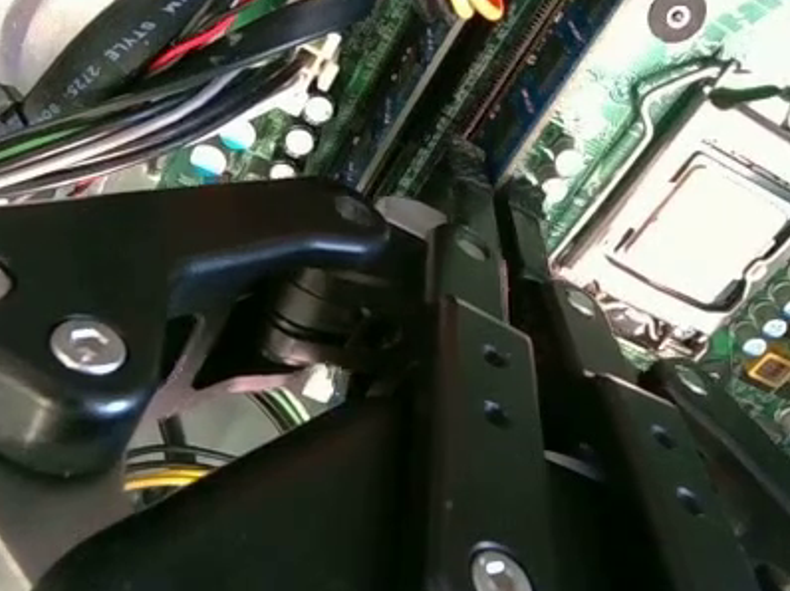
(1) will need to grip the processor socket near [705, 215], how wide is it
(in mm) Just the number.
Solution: 56
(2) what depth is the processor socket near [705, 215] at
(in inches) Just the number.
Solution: 7.2
